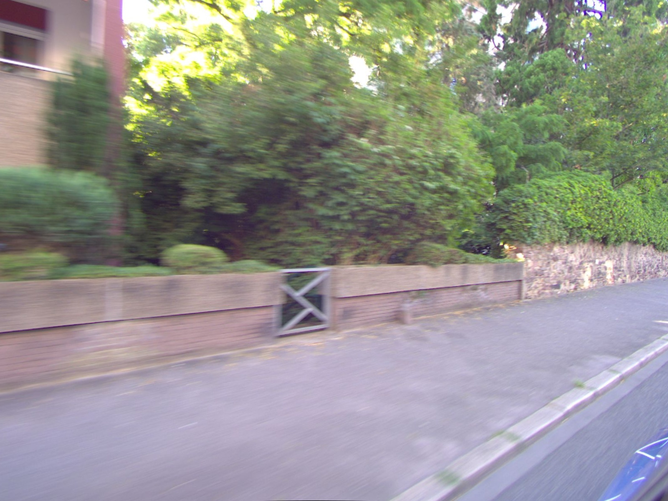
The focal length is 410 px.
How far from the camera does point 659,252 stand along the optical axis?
1907 cm

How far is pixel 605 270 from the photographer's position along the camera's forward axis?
1409 cm

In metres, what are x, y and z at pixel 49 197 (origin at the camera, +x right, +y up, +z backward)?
(-2.58, 0.46, -3.65)

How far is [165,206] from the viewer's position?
21.8 feet

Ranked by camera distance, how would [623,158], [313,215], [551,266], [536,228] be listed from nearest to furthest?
[313,215]
[536,228]
[551,266]
[623,158]

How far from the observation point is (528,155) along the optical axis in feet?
48.3

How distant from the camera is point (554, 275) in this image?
11173mm

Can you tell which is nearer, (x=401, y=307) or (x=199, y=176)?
(x=199, y=176)

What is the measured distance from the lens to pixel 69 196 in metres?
3.77

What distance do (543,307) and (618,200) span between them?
683 cm

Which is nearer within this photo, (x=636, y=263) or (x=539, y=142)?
(x=539, y=142)

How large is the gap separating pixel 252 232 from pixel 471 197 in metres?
4.01

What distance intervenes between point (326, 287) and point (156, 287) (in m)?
2.56

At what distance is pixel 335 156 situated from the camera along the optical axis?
5.83 meters

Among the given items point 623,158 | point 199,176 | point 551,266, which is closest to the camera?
point 199,176

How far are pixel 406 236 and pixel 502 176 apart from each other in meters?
8.69

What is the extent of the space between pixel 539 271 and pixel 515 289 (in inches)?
46.1

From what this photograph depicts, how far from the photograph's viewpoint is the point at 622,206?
13419 millimetres

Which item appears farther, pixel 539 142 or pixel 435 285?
pixel 539 142

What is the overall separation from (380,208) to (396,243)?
3.08ft

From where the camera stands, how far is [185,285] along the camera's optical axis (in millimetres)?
4381

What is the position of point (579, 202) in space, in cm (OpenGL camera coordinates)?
(670, 127, -1160)

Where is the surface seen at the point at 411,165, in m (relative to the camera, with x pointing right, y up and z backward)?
(1.23, 1.32, -6.73)
